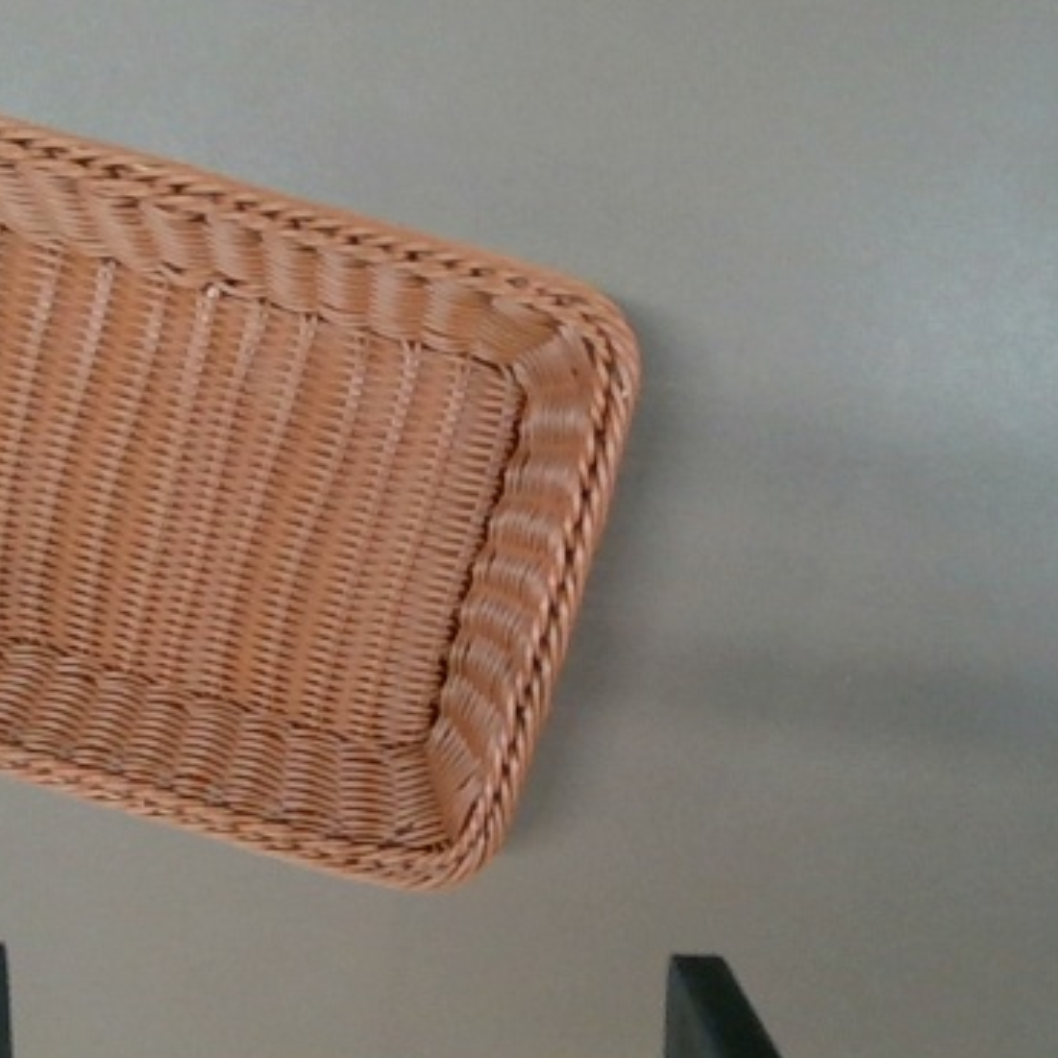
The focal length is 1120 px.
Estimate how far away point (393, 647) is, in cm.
49.0
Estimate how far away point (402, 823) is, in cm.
46.8
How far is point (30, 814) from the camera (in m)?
0.52
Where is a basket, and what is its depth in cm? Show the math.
Pixel: (159, 482)
Edge pixels: (35, 779), (209, 176)
Apparent size = √((209 − 35)² + (779 − 176)²) = 628 px
Real size ≈ 24.5 cm
Depth = focal length × real size / apparent size = 1120 × 24.5 / 628 = 43.7 cm
